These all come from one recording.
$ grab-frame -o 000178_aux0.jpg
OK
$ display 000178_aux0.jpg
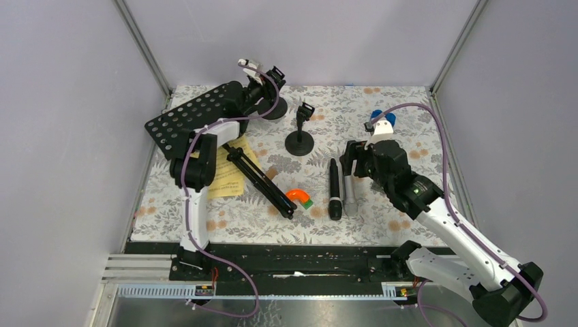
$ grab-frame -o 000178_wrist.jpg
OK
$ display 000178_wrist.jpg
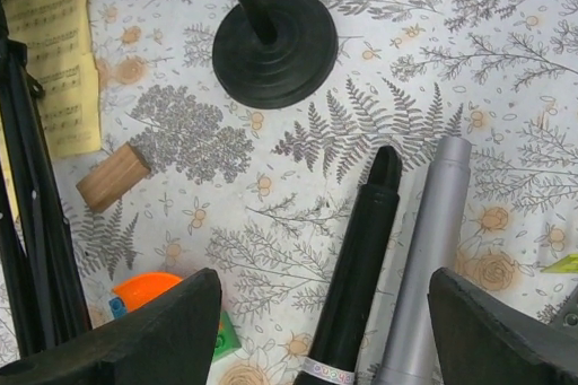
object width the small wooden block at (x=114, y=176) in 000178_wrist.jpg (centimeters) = 3.4
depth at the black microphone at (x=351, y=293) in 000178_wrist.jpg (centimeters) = 34.1
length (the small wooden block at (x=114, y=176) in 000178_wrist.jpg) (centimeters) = 6.2
